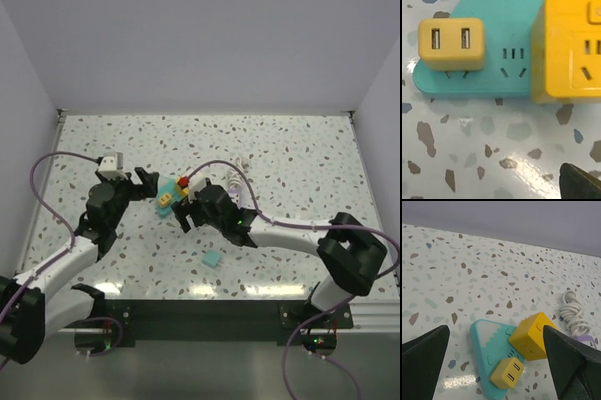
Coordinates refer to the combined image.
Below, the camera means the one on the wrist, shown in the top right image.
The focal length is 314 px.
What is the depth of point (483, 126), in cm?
25.5
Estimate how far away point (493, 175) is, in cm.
24.7
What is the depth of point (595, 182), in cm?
11.7
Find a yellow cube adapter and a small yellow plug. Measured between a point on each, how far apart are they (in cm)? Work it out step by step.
Yellow cube adapter: pixel (596, 45), depth ≈ 16.8 cm
Small yellow plug: pixel (451, 44), depth ≈ 18.6 cm
Gap across the image ≈ 8.0 cm
Depth gap = 18.6 - 16.8 = 1.8 cm
Straight-line distance = √(gap across the image² + depth gap²) = √(8.0² + 1.8²) = 8.2 cm
